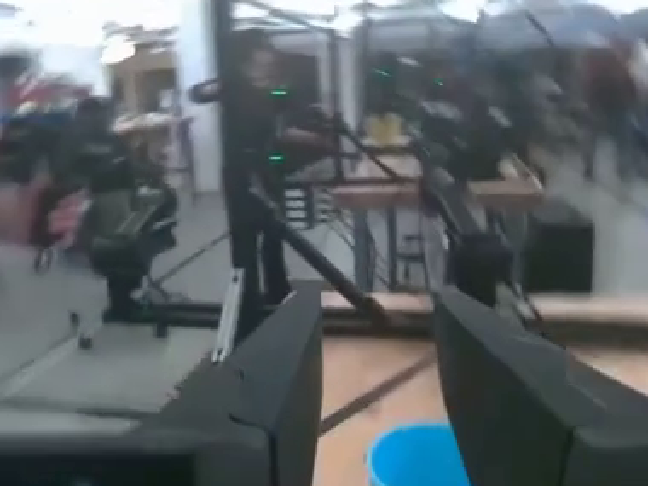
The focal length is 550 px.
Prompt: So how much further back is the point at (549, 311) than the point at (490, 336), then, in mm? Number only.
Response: 778

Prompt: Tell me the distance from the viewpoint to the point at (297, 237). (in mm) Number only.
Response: 862

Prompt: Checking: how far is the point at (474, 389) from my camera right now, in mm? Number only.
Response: 85

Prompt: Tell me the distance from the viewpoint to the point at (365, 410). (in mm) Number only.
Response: 672

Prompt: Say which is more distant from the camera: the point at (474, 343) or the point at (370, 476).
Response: point at (370, 476)

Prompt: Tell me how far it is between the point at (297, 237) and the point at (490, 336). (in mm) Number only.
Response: 782

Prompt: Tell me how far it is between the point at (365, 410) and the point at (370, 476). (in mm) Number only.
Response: 325

